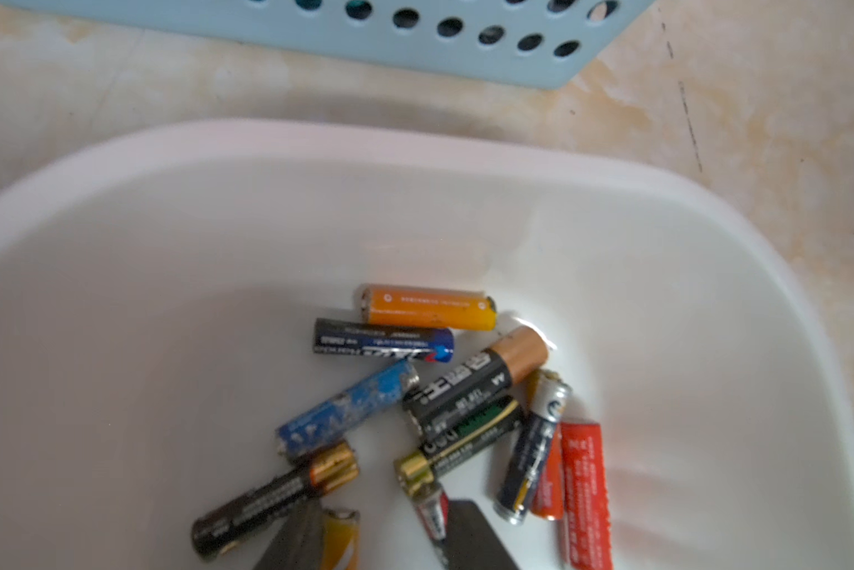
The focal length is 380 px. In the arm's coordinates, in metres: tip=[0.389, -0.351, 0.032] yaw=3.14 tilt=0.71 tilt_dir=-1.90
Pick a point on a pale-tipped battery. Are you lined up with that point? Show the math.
Pale-tipped battery: pixel (319, 428)
Where the gripper would land if lowered straight down: (365, 499)
Error right in the picture ≈ -0.016 m
Error up in the picture ≈ 0.020 m
Picture right, in the arm's axes = (cos(yaw), sin(yaw)) = (cos(3.14), sin(3.14)) = (-1.000, 0.002)
Picture up, in the arm's axes = (-sin(yaw), cos(yaw)) = (-0.002, -1.000)
Move = error right × picture right + error up × picture up = -0.016 × (-1.000, 0.002) + 0.020 × (-0.002, -1.000) = (0.016, -0.020) m
Goal = tip + move = (0.389, -0.351) + (0.016, -0.020) = (0.405, -0.371) m
Distance to move = √(0.016² + (-0.020)²) = 0.026 m
Lined up (within 0.02 m)? 0.026 ≥ 0.02, so no
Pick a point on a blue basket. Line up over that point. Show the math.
Blue basket: pixel (512, 30)
Where the gripper would land if lowered straight down: (365, 499)
Error right in the picture ≈ 0.042 m
Error up in the picture ≈ 0.138 m
Picture right, in the arm's axes = (cos(yaw), sin(yaw)) = (cos(3.14), sin(3.14)) = (-1.000, 0.002)
Picture up, in the arm's axes = (-sin(yaw), cos(yaw)) = (-0.002, -1.000)
Move = error right × picture right + error up × picture up = 0.042 × (-1.000, 0.002) + 0.138 × (-0.002, -1.000) = (-0.042, -0.138) m
Goal = tip + move = (0.389, -0.351) + (-0.042, -0.138) = (0.347, -0.489) m
Distance to move = √((-0.042)² + (-0.138)²) = 0.144 m
Already lined up (within 0.02 m)? 0.144 ≥ 0.02, so no
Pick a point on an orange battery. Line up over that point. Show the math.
Orange battery: pixel (412, 307)
Where the gripper would land if lowered straight down: (365, 499)
Error right in the picture ≈ 0.012 m
Error up in the picture ≈ 0.054 m
Picture right, in the arm's axes = (cos(yaw), sin(yaw)) = (cos(3.14), sin(3.14)) = (-1.000, 0.002)
Picture up, in the arm's axes = (-sin(yaw), cos(yaw)) = (-0.002, -1.000)
Move = error right × picture right + error up × picture up = 0.012 × (-1.000, 0.002) + 0.054 × (-0.002, -1.000) = (-0.012, -0.054) m
Goal = tip + move = (0.389, -0.351) + (-0.012, -0.054) = (0.377, -0.405) m
Distance to move = √((-0.012)² + (-0.054)²) = 0.055 m
Already lined up (within 0.02 m)? 0.055 ≥ 0.02, so no
